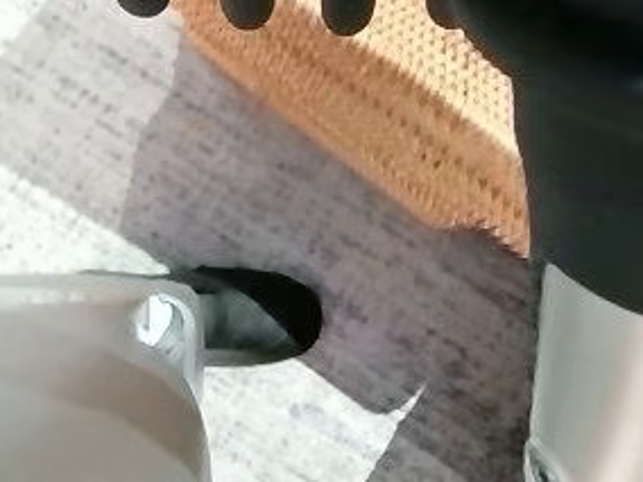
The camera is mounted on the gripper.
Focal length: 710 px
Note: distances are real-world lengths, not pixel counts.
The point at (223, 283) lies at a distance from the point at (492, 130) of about 242mm.
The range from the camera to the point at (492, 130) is 330mm.
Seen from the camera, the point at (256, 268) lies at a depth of 525mm.
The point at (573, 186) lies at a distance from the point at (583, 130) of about 7mm.
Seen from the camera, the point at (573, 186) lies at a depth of 65mm.
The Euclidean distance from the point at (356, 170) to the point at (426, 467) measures 227mm.
